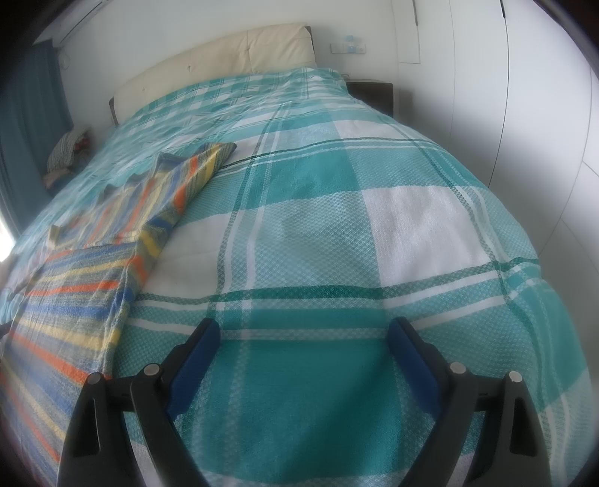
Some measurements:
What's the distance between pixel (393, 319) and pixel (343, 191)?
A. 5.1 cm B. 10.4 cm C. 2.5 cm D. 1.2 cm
B
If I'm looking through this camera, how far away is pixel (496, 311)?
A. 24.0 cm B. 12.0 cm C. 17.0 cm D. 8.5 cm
D
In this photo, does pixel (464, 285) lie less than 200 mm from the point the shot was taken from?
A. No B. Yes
B
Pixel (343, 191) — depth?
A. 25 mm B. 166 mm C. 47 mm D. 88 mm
B
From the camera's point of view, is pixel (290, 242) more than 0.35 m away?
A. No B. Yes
A
